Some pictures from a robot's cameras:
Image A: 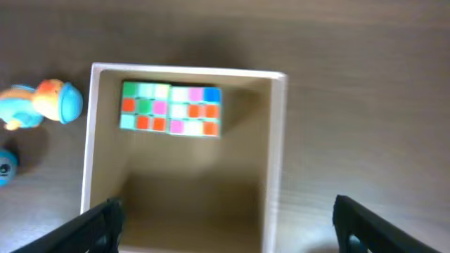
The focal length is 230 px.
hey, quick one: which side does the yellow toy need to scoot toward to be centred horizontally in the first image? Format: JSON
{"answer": "right"}

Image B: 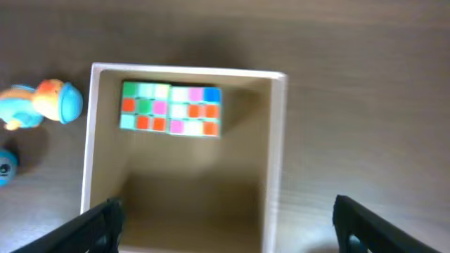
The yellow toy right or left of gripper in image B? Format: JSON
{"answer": "left"}

